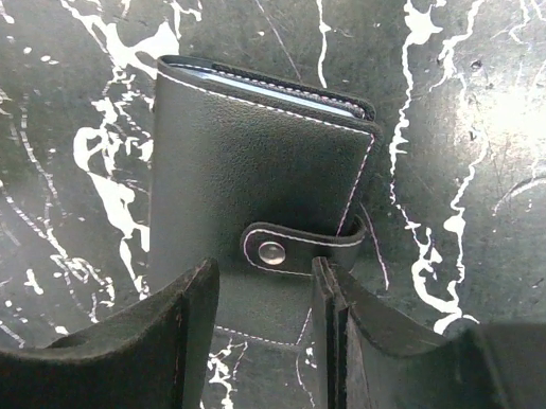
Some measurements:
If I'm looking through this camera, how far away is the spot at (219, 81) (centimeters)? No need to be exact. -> 13 centimeters.
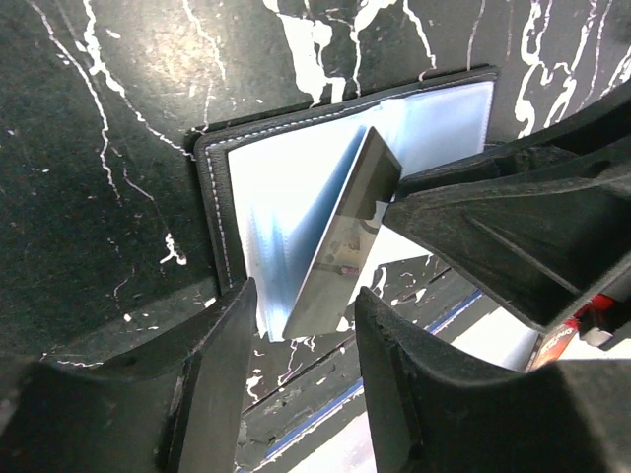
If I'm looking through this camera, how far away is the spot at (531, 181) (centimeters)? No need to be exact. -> 13 centimeters.
